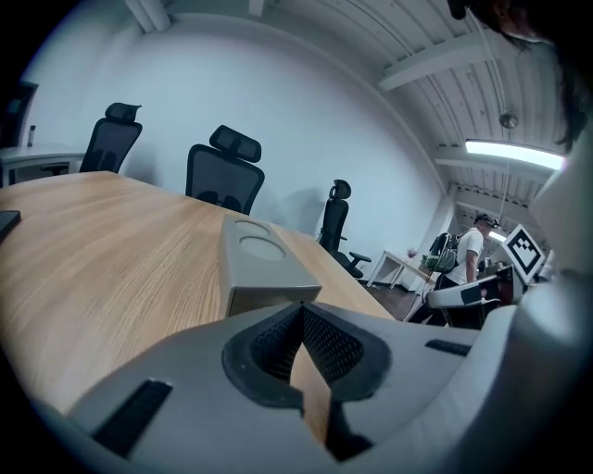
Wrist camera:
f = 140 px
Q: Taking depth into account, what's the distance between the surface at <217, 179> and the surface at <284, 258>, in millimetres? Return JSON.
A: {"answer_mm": 846}
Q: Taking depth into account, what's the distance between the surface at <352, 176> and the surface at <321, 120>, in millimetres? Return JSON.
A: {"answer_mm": 746}
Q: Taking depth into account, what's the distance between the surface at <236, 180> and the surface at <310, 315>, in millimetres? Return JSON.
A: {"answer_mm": 987}
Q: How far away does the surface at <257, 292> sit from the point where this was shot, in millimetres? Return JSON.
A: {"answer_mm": 135}
